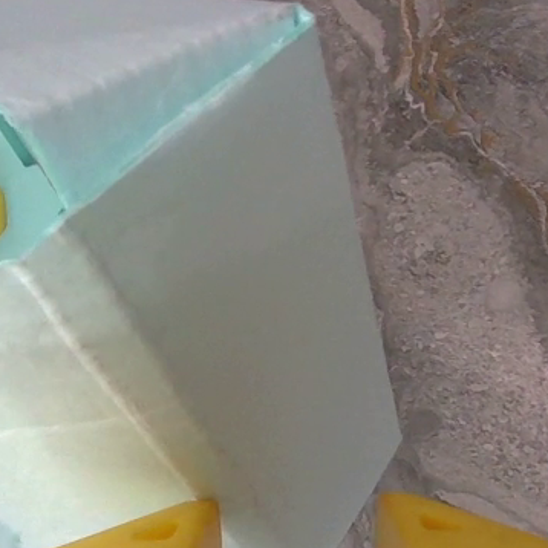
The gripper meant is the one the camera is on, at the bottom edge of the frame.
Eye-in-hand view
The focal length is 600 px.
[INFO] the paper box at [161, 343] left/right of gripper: Left
